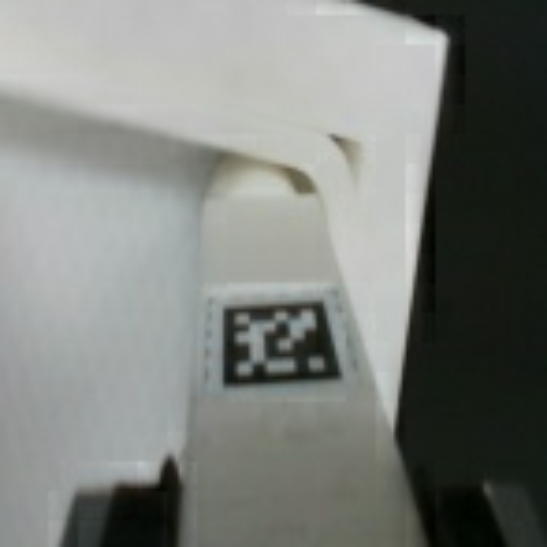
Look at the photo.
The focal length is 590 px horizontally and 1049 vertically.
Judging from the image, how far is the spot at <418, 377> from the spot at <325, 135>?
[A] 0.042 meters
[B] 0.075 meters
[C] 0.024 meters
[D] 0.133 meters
[B]
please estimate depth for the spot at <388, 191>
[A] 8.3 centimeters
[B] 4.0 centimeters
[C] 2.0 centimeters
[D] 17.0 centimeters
[D]
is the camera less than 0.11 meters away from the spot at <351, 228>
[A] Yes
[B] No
[B]
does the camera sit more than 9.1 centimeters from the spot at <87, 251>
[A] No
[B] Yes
[B]
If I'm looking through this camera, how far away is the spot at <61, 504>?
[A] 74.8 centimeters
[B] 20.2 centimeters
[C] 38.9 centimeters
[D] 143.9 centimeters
[B]
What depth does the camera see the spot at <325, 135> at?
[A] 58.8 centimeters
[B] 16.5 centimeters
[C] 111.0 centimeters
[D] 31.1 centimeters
[B]
